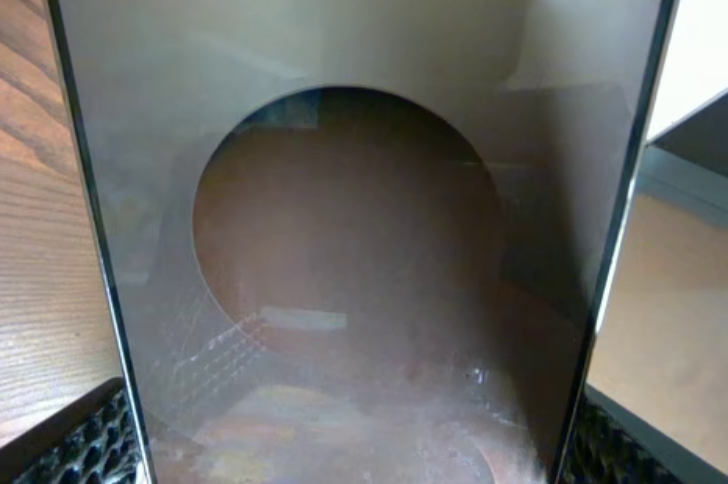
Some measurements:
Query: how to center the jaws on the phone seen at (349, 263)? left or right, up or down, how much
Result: right by 0.0 centimetres; up by 3.3 centimetres
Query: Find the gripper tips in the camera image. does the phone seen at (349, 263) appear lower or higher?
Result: higher
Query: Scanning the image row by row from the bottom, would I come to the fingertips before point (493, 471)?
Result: no
